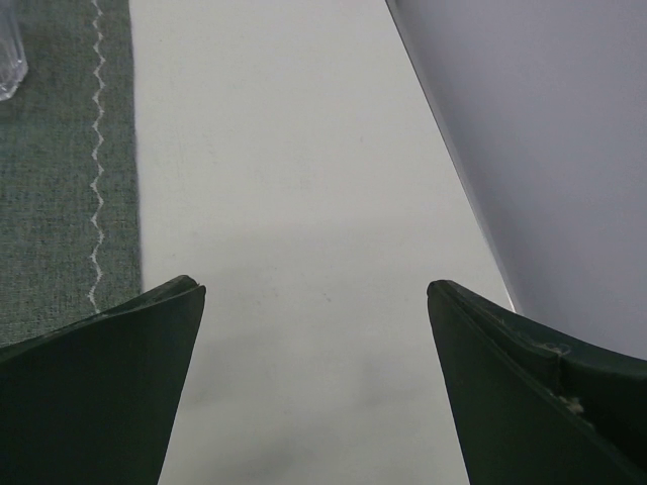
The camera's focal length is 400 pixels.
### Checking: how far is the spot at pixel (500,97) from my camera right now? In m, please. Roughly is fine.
Its depth is about 0.35 metres.

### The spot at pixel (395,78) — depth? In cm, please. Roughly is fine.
It's 37 centimetres away.

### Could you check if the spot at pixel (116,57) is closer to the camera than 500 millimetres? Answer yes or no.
yes

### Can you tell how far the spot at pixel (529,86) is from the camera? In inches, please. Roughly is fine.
Around 13 inches.

